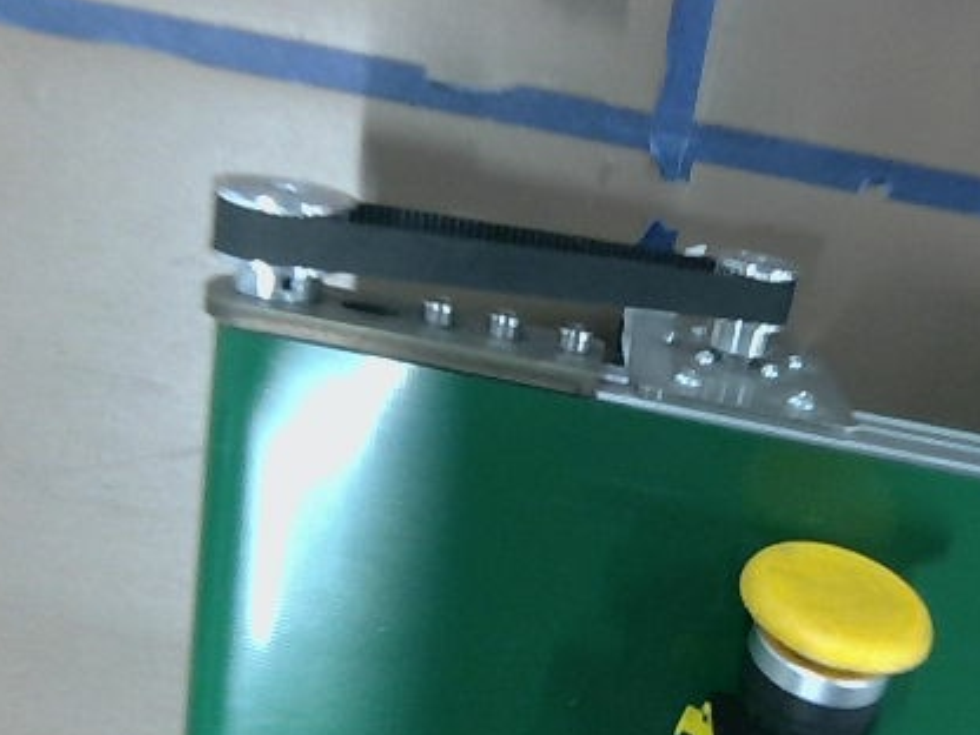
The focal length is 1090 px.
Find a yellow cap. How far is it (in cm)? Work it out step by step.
Position in the image: (820, 599)
Opposite edges: (744, 567), (929, 650)
Size in pixels = sqrt((929 - 744)^2 + (650 - 567)^2) = 203 px
Actual size: about 4.0 cm
Distance from the camera = focal length * actual size / size in pixels = 1090 * 4.0 / 203 = 21.5 cm
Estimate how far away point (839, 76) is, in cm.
26.8
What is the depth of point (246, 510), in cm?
22.7
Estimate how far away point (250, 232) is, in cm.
21.2
